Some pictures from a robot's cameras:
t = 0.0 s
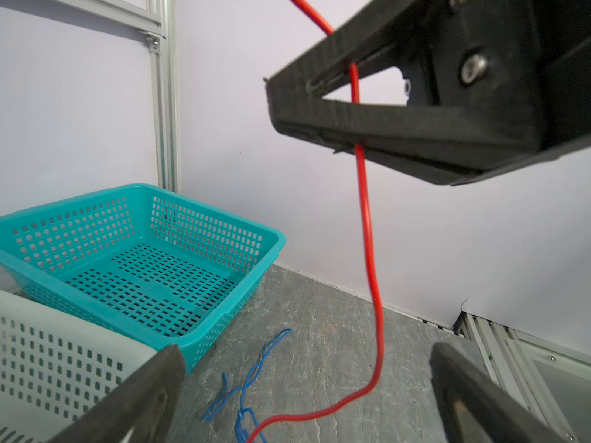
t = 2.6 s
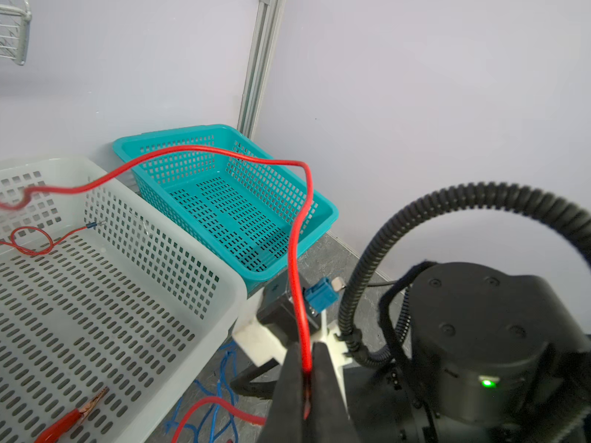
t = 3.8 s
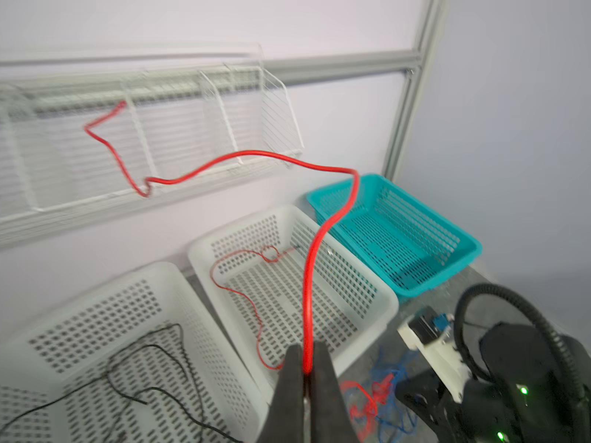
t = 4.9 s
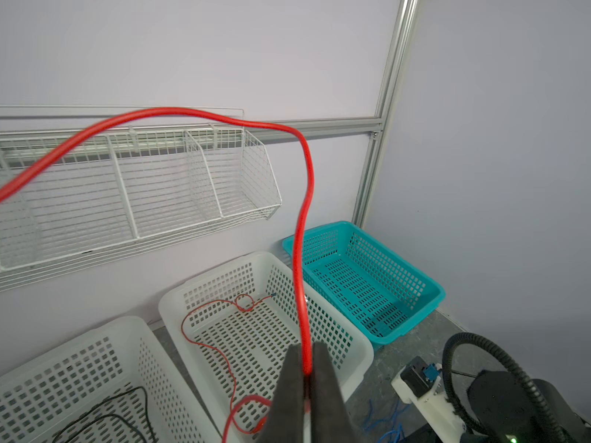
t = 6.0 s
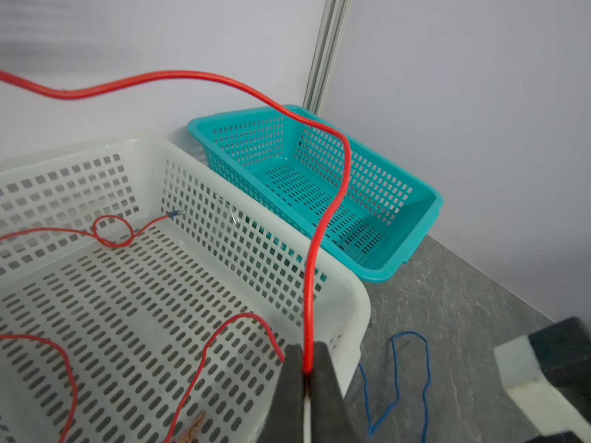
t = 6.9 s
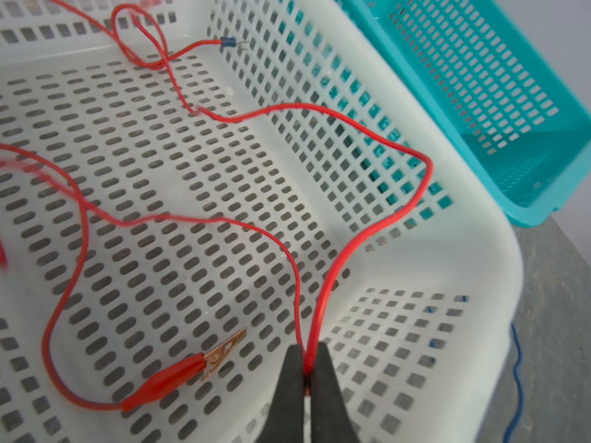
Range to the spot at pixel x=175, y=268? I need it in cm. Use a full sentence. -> The distance from the camera to the spot at pixel x=175, y=268 comes out to 17.1 cm.
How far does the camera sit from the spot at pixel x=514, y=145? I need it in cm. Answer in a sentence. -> The camera sees the spot at pixel x=514, y=145 at a depth of 31.1 cm.
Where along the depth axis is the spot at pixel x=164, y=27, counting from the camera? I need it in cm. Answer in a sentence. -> The distance between the lens and the spot at pixel x=164, y=27 is 23.0 cm.
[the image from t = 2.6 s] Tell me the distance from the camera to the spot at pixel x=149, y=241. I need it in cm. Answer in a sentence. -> The z-distance from the camera to the spot at pixel x=149, y=241 is 35.6 cm.
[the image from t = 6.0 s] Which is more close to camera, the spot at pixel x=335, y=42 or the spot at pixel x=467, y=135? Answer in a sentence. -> Checking the spot at pixel x=335, y=42 against the spot at pixel x=467, y=135, the one with less depth is the spot at pixel x=467, y=135.
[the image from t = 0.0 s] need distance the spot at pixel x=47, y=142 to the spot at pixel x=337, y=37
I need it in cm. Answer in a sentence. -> A straight line from the spot at pixel x=47, y=142 to the spot at pixel x=337, y=37 would be 52.0 cm long.
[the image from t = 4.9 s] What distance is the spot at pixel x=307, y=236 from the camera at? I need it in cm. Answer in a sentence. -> The estimated depth of the spot at pixel x=307, y=236 from the camera is 72.0 cm.
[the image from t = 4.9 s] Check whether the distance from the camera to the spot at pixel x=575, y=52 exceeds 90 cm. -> No
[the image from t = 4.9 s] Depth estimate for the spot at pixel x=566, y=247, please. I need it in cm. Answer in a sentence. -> By my estimate, the spot at pixel x=566, y=247 is 48.4 cm from the camera.
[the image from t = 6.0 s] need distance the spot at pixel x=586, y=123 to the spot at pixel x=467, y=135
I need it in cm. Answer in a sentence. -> The direct distance between the spot at pixel x=586, y=123 and the spot at pixel x=467, y=135 works out to 14.7 cm.
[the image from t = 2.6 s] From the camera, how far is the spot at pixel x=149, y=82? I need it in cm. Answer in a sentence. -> The range from the camera to the spot at pixel x=149, y=82 is 44.9 cm.
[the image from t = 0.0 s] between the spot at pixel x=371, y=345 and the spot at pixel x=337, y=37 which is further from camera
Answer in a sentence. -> When the spot at pixel x=371, y=345 and the spot at pixel x=337, y=37 are compared by camera distance, the farther is the spot at pixel x=371, y=345.
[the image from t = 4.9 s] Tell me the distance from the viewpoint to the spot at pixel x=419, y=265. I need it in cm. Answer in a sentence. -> The camera is separated from the spot at pixel x=419, y=265 by 75.3 cm.
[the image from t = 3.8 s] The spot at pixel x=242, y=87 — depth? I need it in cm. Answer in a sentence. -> The range from the camera to the spot at pixel x=242, y=87 is 44.9 cm.
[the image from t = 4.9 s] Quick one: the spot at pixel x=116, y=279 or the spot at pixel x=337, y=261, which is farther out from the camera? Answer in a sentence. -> Depth comparison of the spot at pixel x=337, y=261 and the spot at pixel x=116, y=279: the farther is the spot at pixel x=337, y=261.
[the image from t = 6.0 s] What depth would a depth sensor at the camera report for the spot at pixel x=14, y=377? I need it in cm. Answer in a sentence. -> The depth at the spot at pixel x=14, y=377 is 21.7 cm.
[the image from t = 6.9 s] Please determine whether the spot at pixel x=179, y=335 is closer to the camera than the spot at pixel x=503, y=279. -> No
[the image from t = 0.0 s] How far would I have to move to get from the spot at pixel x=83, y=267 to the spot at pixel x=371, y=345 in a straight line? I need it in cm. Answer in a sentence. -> The segment joining the spot at pixel x=83, y=267 and the spot at pixel x=371, y=345 has a length of 49.6 cm.
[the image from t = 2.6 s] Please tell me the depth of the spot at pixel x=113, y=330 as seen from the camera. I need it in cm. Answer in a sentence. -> In camera coordinates, the spot at pixel x=113, y=330 has a depth of 32.4 cm.
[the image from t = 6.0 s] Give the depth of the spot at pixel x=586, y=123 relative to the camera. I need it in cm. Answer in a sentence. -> In camera coordinates, the spot at pixel x=586, y=123 has a depth of 35.3 cm.
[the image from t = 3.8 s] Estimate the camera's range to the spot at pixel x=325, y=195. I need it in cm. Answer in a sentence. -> The depth at the spot at pixel x=325, y=195 is 68.1 cm.
